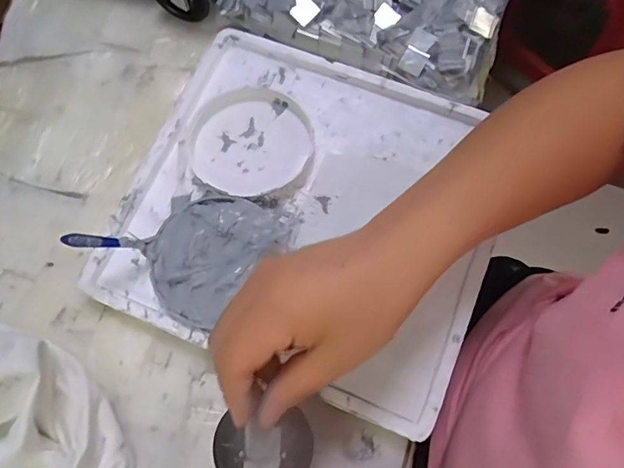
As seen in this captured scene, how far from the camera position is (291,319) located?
9.30 inches

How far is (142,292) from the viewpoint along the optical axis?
37.8 cm

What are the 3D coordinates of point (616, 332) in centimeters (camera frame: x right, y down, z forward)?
(14.7, 4.7, 24.4)

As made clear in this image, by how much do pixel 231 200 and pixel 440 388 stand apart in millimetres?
201

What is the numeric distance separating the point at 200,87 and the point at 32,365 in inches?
9.84

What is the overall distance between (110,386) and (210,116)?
8.76 inches

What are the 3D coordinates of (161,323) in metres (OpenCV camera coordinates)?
(-0.107, 0.064, 0.362)

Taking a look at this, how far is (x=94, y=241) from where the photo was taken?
0.342m

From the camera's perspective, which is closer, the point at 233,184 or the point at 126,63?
the point at 233,184

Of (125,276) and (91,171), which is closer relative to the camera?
(125,276)

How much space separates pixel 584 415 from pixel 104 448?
11.33 inches

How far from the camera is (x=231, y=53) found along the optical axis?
1.453 feet

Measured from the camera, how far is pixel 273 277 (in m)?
0.250

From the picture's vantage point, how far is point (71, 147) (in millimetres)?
441

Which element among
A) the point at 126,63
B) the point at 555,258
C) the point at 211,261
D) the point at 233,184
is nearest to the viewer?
the point at 211,261

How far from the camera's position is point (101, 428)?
33.9 centimetres

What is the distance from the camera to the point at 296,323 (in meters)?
0.237

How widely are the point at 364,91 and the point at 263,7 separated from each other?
0.377ft

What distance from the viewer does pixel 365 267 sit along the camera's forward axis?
0.827 ft

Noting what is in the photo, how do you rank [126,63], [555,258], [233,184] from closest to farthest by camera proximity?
1. [233,184]
2. [126,63]
3. [555,258]

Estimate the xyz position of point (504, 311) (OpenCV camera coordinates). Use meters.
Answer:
(0.179, 0.072, 0.469)

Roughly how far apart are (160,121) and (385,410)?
0.298 metres

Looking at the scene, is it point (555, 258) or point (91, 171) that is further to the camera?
point (555, 258)
